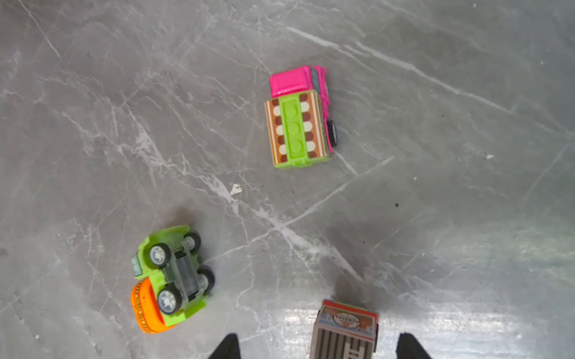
How far back from the lens is the spot at (188, 81)? approximately 18.3 cm
How far back from the lens is the spot at (135, 308)? approximately 16.2 cm
How far back from the lens is the spot at (147, 79)? approximately 19.3 cm
How far back from the lens is the spot at (217, 290)? approximately 17.5 cm
How far back from the lens is the spot at (142, 285)? approximately 16.2 cm
How far back from the lens is the spot at (25, 95)? approximately 22.6 cm
Tell me how far into the scene the spot at (332, 125) sits, measured from the camera. approximately 14.4 cm
